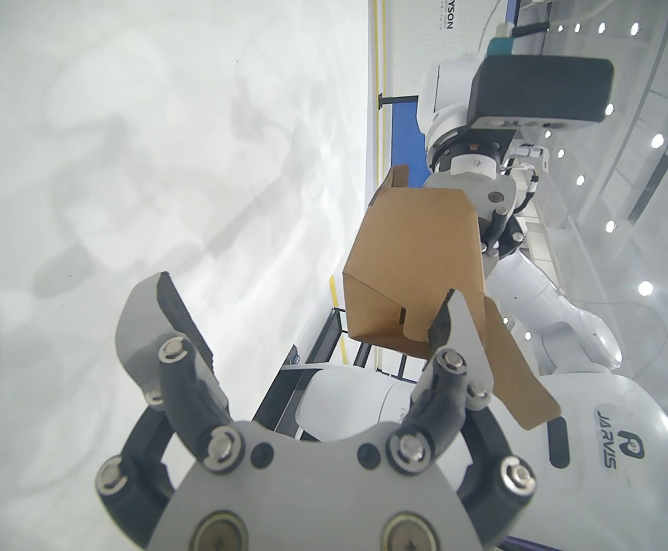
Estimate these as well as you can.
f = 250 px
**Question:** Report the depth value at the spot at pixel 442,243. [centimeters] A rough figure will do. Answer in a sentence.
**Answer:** The spot at pixel 442,243 appears at a camera distance of 16 cm.

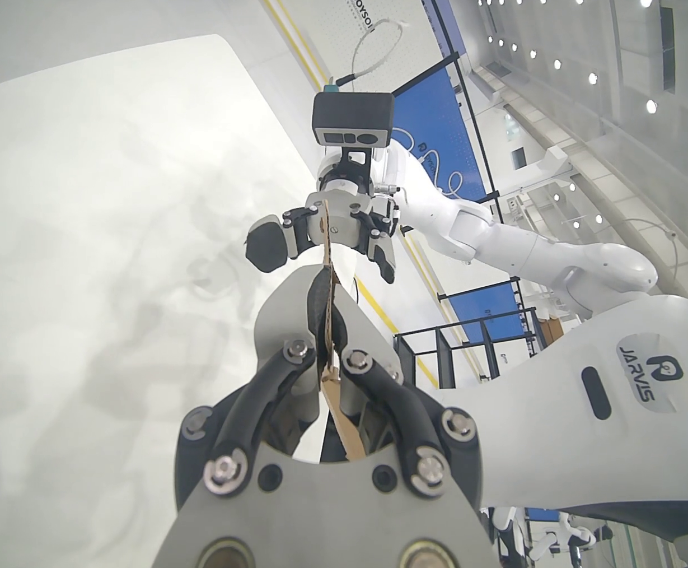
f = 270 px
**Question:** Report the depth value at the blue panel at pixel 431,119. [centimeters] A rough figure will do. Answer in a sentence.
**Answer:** The blue panel at pixel 431,119 appears at a camera distance of 260 cm.

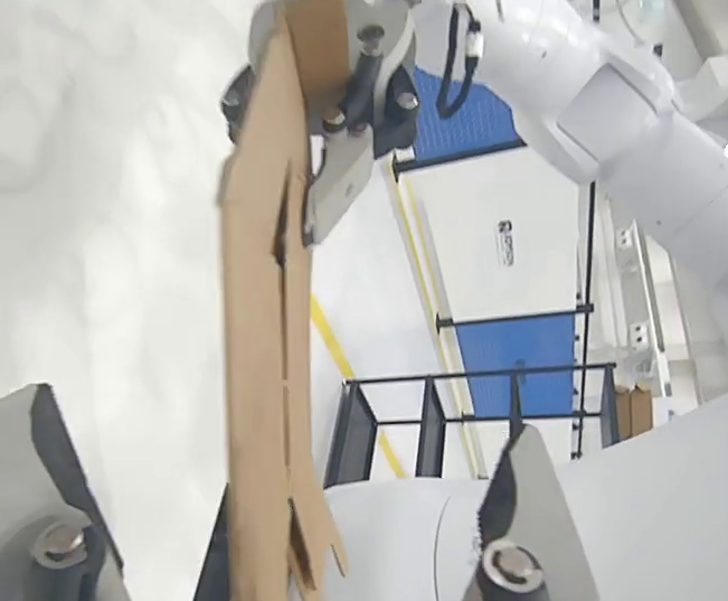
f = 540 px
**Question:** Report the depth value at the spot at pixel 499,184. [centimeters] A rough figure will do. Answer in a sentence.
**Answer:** The spot at pixel 499,184 appears at a camera distance of 362 cm.

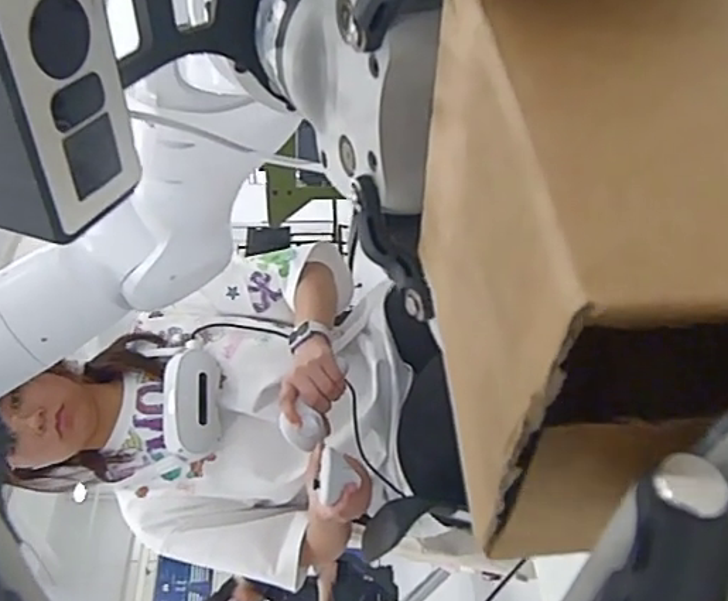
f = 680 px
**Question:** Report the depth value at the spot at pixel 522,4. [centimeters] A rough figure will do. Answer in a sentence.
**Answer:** The spot at pixel 522,4 appears at a camera distance of 11 cm.

